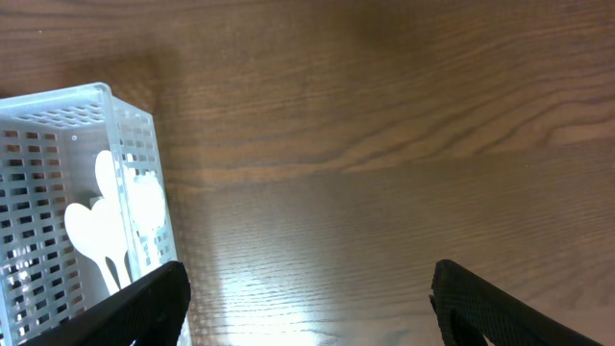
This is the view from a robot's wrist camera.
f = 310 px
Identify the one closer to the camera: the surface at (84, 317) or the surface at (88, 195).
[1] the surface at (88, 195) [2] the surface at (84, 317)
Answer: 2
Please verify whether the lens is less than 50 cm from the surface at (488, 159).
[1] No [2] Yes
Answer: 2
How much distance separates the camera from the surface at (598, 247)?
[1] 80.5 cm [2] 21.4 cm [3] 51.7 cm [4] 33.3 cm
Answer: 4
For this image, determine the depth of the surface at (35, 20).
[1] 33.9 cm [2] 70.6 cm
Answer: 1
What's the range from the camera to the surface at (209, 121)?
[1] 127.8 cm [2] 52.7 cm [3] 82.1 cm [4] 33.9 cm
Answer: 4
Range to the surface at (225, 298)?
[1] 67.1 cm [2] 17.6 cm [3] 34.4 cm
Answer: 3
